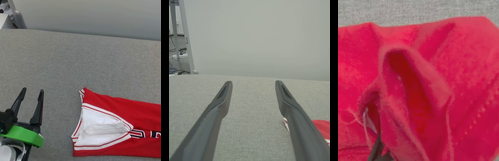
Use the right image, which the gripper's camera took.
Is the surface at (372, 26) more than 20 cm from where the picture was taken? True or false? False
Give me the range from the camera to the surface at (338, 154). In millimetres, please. Somewhere near 132 mm.
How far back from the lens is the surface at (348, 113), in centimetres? 13.6 cm or so.
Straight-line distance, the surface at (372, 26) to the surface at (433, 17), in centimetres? 4.3 cm or so.
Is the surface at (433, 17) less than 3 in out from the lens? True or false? False
